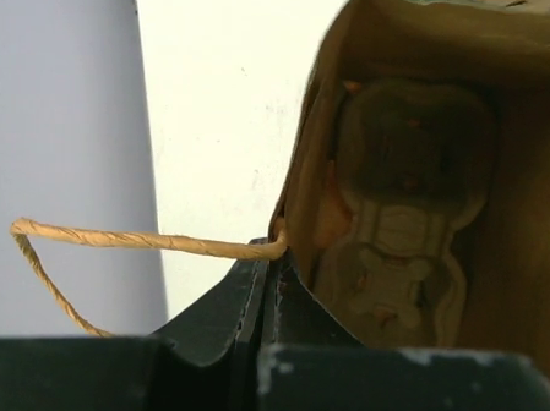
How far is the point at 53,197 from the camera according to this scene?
0.62m

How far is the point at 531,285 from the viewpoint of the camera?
206 mm

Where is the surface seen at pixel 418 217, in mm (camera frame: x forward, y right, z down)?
(238, 71, 6)

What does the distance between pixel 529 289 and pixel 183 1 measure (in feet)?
1.81

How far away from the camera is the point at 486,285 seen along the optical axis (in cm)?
22.6

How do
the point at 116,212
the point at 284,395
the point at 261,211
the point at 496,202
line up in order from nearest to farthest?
the point at 284,395
the point at 496,202
the point at 261,211
the point at 116,212

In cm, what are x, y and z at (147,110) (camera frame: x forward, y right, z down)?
(67.4, -17.7, -13.2)

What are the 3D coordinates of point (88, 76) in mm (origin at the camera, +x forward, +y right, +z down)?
(684, -264, -183)

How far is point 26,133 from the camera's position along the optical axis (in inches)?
24.04

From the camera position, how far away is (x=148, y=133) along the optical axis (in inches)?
26.93

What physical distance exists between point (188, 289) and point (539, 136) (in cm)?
49.9

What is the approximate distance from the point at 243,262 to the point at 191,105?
511 millimetres

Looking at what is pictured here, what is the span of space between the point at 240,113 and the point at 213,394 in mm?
515

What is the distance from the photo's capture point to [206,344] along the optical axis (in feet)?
0.24

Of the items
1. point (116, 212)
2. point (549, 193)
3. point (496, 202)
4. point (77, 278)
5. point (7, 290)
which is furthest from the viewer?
point (116, 212)

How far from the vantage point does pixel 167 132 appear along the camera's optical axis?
642 millimetres

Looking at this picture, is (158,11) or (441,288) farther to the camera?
(158,11)

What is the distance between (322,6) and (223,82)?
155 millimetres

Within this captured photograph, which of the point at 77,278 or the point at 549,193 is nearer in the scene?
the point at 549,193

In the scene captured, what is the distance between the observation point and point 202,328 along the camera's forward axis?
8.3 cm

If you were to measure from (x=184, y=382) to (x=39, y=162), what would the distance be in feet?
2.13

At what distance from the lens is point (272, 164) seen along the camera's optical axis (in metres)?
0.51
